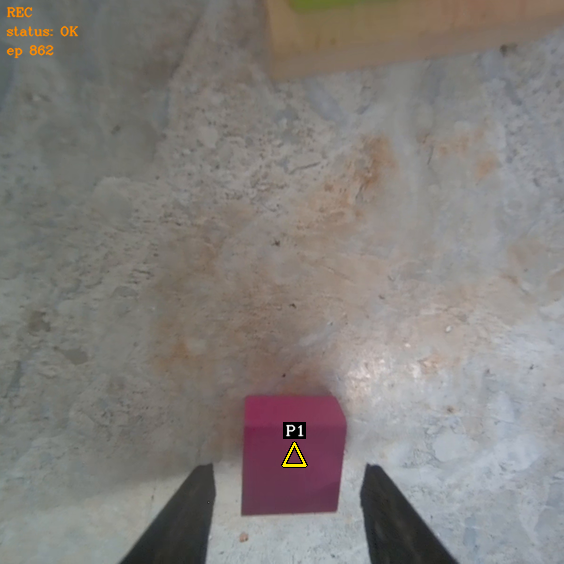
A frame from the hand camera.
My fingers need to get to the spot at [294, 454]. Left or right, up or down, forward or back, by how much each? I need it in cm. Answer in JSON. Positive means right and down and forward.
{"right_cm": 0, "down_cm": -1, "forward_cm": 0}
